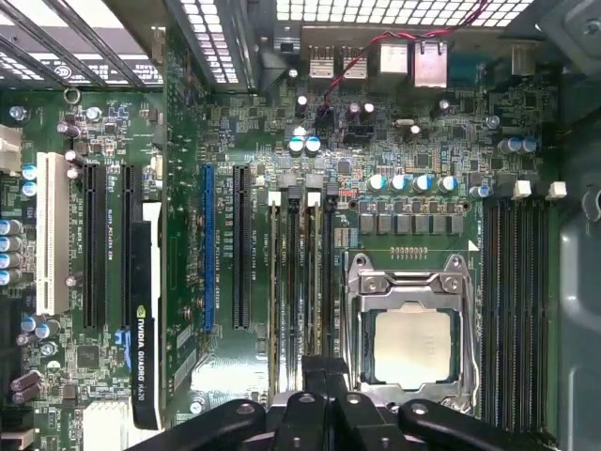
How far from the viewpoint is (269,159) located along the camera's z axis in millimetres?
212

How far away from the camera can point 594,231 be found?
0.20 meters

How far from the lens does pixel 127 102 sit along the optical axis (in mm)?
209

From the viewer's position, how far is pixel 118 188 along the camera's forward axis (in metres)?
0.21

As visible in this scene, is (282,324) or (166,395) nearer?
(166,395)

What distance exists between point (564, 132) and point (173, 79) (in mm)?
210

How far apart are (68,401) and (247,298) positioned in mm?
116

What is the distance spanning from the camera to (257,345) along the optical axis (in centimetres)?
21.1

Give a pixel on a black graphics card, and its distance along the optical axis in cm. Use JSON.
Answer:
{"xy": [142, 311], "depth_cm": 14.1}

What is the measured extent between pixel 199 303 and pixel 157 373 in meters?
0.05

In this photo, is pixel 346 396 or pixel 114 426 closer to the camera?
pixel 346 396

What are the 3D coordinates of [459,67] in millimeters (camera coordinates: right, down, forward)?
(91, -92, 208)

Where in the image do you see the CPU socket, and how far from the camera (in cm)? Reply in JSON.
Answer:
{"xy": [413, 343], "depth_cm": 20.8}

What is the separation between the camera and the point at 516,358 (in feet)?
0.71

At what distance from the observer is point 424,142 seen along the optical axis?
21.5 cm

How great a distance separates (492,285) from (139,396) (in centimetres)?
19.0

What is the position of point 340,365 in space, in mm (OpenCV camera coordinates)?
(16, 51, 141)

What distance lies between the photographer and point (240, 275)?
0.21m
